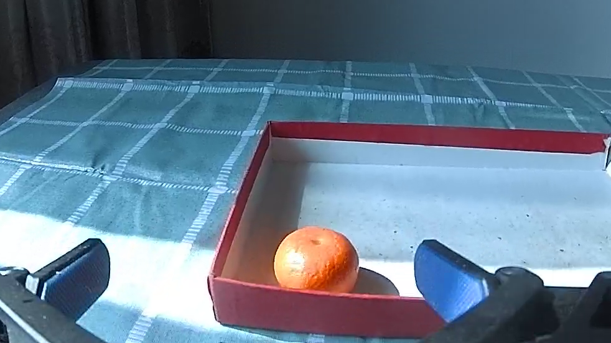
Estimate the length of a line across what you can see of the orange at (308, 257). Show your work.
Actual size ≈ 4.3 cm
Opposite edges: (275, 255), (358, 262)
Apparent size = sqrt((358 - 275)^2 + (262 - 255)^2) = 83 px
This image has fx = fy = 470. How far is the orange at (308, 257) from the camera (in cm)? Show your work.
Depth = focal length * actual size / apparent size = 470 * 4.3 / 83 = 24.3 cm
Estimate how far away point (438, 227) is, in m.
0.29
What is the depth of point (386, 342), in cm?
20.7
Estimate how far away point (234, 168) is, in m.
0.37
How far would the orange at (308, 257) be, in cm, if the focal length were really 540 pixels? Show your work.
Depth = focal length * actual size / apparent size = 540 * 4.3 / 83 = 28.0 cm
